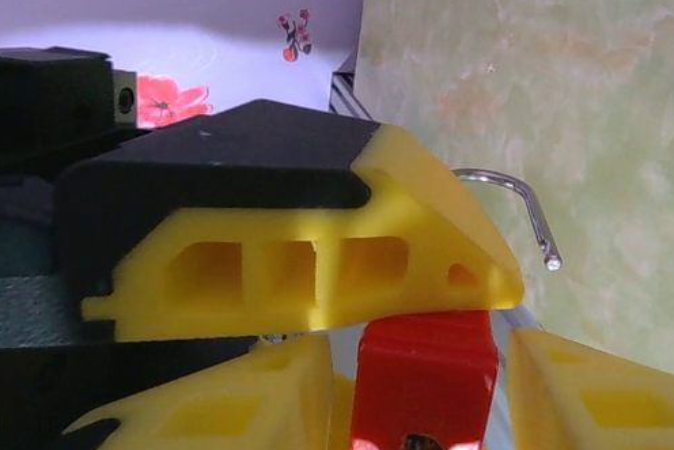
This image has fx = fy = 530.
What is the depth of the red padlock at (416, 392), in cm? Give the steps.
Physical span ≈ 2.0 cm
Opposite edges: (355, 392), (493, 392)
Span in the image = 493 - 355 = 138 px
Distance from the camera = focal length * physical span / span in the image = 530 * 2.0 / 138 = 7.7 cm
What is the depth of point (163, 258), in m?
0.069
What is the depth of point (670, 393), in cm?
6.8
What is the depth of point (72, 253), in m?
0.066
